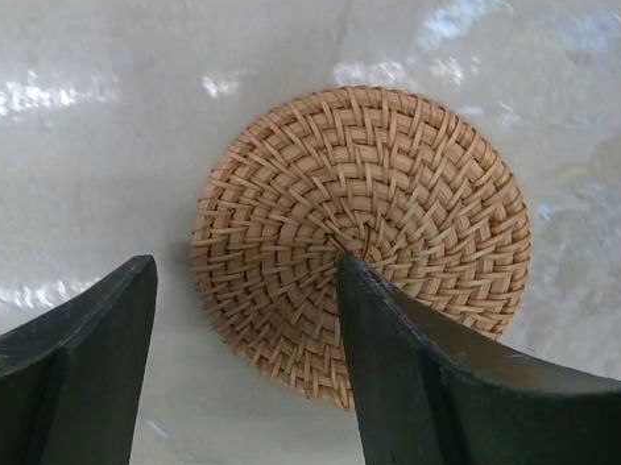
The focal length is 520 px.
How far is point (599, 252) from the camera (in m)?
0.153
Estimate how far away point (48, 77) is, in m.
0.154
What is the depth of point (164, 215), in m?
0.160
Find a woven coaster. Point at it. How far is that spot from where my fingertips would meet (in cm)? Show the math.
Where the fingertips would meet: at (244, 268), depth ~ 14.9 cm
Woven coaster: at (375, 174), depth ~ 14.8 cm
Forward = object depth - fingertip depth = 14.8 - 14.9 = -0.1 cm
Right of the fingertips ~ 3.7 cm
Down from the fingertips ~ -2.7 cm
Distance = sqrt(forward**2 + right**2 + down**2) = sqrt((-0.1)**2 + 3.7**2 + (-2.7)**2) = 4.6 cm
